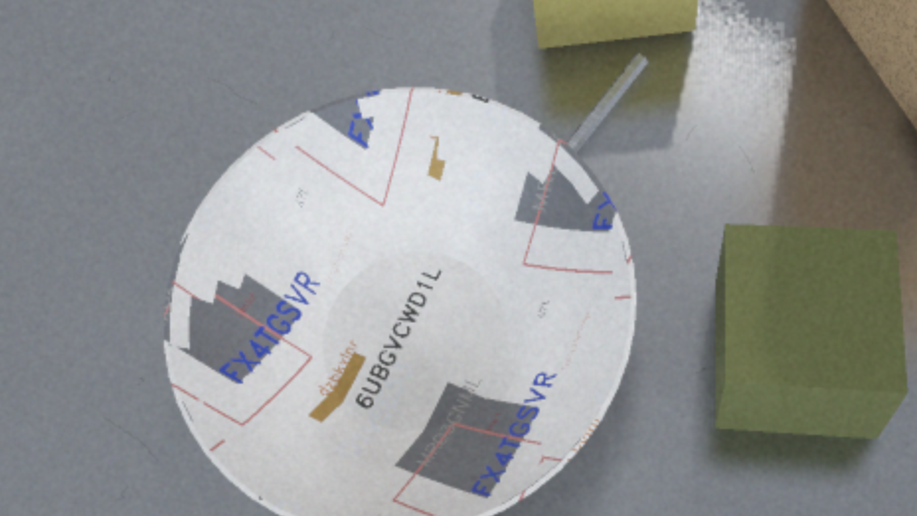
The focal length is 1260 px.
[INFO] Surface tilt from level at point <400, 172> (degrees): 45
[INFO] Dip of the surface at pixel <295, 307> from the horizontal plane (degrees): 44
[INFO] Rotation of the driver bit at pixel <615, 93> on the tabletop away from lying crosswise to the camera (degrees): 52
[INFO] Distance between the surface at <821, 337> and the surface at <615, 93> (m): 0.09
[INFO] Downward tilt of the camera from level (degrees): 66
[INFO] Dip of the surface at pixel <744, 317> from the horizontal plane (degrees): 0
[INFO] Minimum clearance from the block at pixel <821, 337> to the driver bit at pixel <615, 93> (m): 0.05
